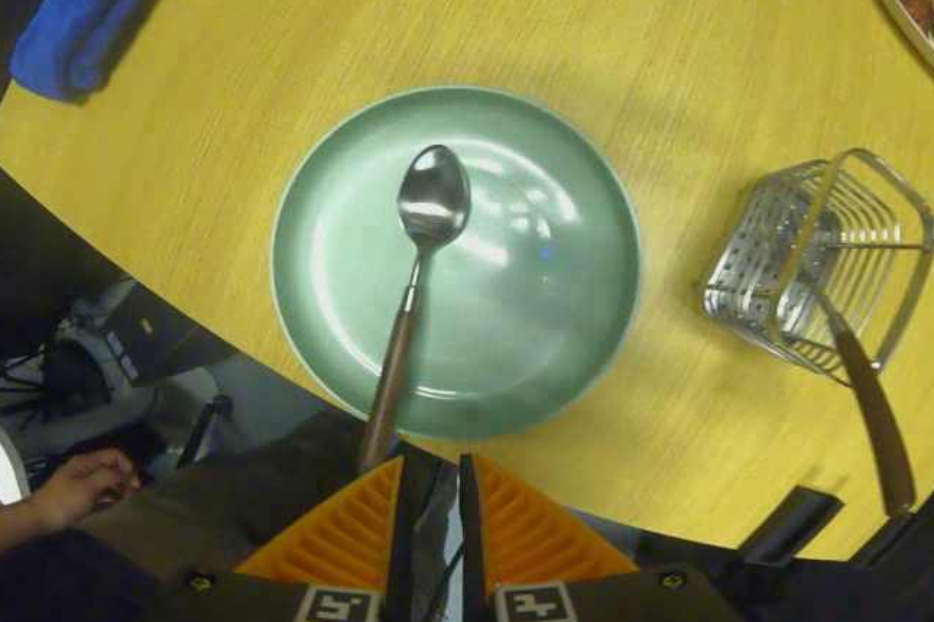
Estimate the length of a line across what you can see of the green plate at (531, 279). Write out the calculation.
True span ≈ 20.5 cm
Opposite edges: (272, 263), (639, 263)
Span in the image = 639 - 272 = 367 px
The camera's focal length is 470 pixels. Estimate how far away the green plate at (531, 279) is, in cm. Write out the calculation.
Distance from the camera = focal length × true span / span in the image = 470 × 20.5 / 367 = 26.3 cm
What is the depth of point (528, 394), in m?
0.257
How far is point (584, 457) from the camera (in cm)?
27.1
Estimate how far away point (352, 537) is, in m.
0.094
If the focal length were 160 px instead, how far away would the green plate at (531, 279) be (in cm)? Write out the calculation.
Distance from the camera = focal length × true span / span in the image = 160 × 20.5 / 367 = 8.9 cm
